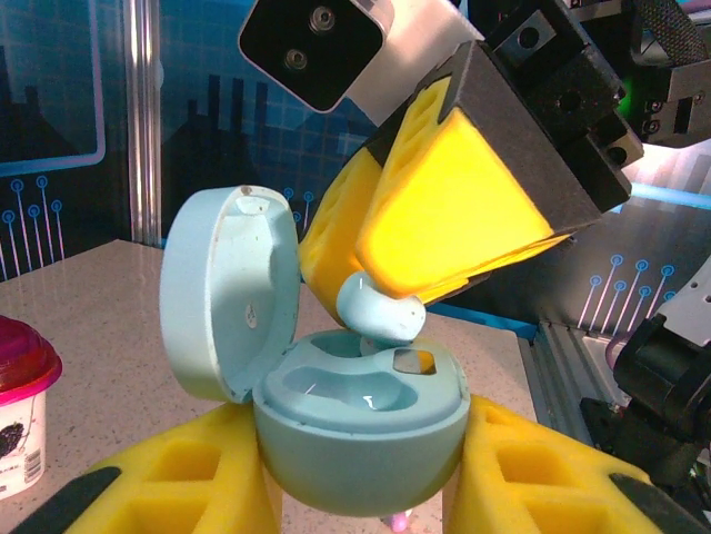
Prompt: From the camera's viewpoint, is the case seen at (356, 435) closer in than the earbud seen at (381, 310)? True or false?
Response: True.

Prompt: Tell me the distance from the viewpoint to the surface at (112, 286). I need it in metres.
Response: 0.614 metres.

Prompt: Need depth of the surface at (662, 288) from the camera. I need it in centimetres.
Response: 65.5 centimetres.

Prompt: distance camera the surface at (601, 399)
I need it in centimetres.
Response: 52.5 centimetres.

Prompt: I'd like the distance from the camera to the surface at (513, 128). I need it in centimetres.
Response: 10.3 centimetres.

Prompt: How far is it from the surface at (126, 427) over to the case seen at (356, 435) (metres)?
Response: 0.396 metres.

